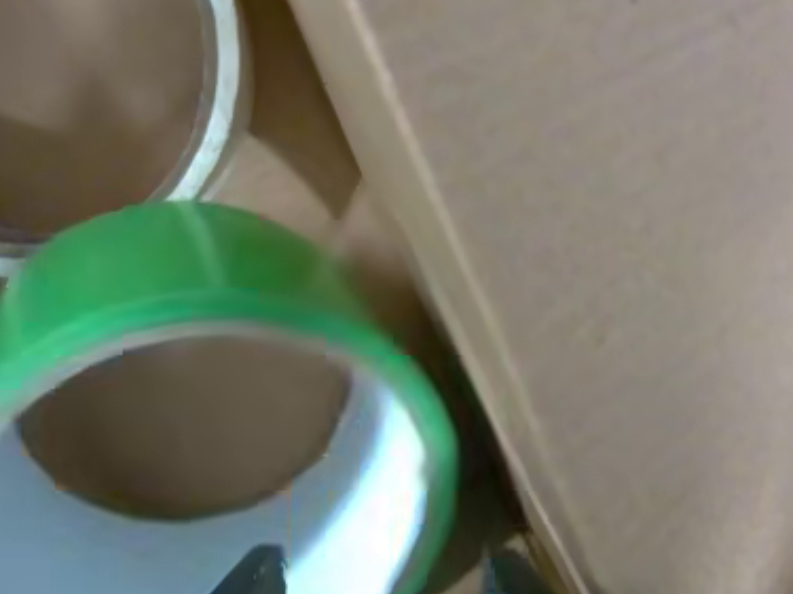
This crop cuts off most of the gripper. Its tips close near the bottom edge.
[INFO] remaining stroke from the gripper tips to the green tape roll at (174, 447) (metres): 0.055
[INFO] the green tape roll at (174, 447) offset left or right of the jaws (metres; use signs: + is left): +0.047
